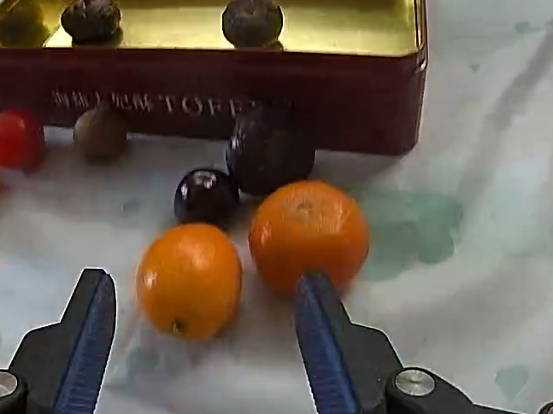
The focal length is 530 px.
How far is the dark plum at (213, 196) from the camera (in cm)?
21.2
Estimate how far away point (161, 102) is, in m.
0.241
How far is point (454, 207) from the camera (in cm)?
19.6
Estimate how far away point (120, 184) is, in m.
0.238
